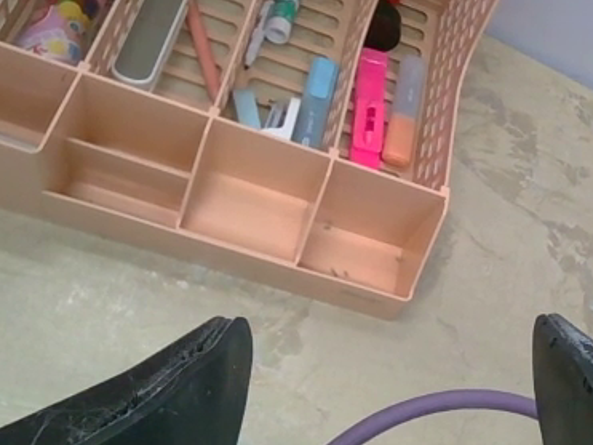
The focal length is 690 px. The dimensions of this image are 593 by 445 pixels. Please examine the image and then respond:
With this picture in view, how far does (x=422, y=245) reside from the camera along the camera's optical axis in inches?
18.65

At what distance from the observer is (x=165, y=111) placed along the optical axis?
17.72 inches

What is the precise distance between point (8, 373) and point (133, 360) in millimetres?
69

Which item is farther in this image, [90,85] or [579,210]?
[579,210]

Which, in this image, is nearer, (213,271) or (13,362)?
(13,362)

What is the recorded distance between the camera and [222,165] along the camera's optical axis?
1.604 ft

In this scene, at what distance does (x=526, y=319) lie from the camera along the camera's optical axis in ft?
1.732

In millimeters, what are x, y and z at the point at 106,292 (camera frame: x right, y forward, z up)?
(-120, 475, -45)

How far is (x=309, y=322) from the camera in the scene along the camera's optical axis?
0.493 metres

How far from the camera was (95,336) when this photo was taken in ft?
1.513

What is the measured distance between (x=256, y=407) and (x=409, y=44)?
35.0 centimetres

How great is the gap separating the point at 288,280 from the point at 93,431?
1.299ft

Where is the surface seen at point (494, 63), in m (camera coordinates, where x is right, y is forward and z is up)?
(0.193, 0.648, 0.156)

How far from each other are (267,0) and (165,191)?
215 millimetres

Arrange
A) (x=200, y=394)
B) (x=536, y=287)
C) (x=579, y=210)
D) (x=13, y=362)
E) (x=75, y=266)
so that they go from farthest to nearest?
(x=579, y=210) → (x=536, y=287) → (x=75, y=266) → (x=13, y=362) → (x=200, y=394)

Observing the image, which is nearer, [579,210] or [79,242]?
[79,242]

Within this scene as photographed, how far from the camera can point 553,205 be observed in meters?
0.586

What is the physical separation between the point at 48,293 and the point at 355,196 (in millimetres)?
205

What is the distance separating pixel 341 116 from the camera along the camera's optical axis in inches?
19.09

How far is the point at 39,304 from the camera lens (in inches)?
18.25

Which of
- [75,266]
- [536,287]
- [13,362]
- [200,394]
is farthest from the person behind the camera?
[536,287]

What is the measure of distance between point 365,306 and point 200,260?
11.8 cm

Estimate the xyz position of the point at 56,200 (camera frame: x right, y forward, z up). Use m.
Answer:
(-0.145, 0.460, 0.014)
